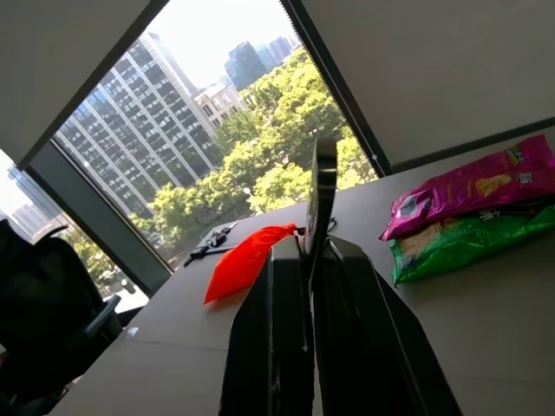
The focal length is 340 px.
Query: What's the camera depth reading for the surface at [324, 148]?
Result: 70 millimetres.
Query: Which one's nearer, the surface at [158, 295] or the surface at [527, 178]?
Result: The surface at [527, 178].
Query: Estimate the true distance between the surface at [324, 148] and the surface at [158, 295].
Result: 868 millimetres.
Query: depth from camera for the surface at [385, 134]
Result: 726 millimetres.
Query: Depth estimate for the surface at [362, 105], please.
Result: 727 millimetres.
Query: How far does the surface at [339, 267] lie from the point of view of this shot?
Result: 76 millimetres.
Query: is the camera less than 40 millimetres away from the surface at [292, 283]
True or false?
Result: False.
Query: For the log: distance between the surface at [292, 283] and the surface at [527, 178]?
Result: 404 millimetres.
